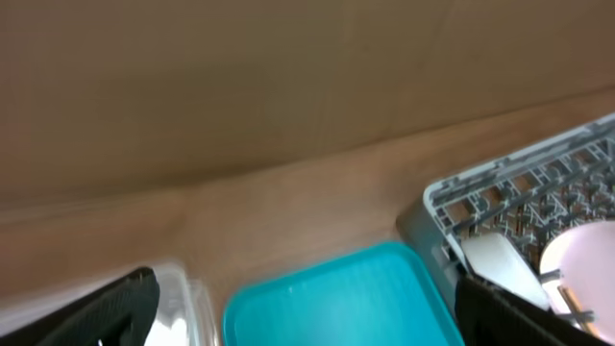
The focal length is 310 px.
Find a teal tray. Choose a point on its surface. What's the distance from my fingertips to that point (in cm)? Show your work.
Where the fingertips would meet: pixel (306, 284), depth ≈ 9.5 cm
Teal tray: pixel (361, 301), depth ≈ 45.0 cm
Ahead = object depth − fingertip depth = 45.0 − 9.5 = 35.5 cm
Right of the fingertips ≈ 7.6 cm
Down from the fingertips ≈ 15.0 cm
Straight-line distance = √(ahead² + right² + down²) = √(35.5² + 7.6² + 15.0²) = 39.3 cm
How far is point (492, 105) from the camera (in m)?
0.598
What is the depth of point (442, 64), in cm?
45.3
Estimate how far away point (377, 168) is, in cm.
57.0
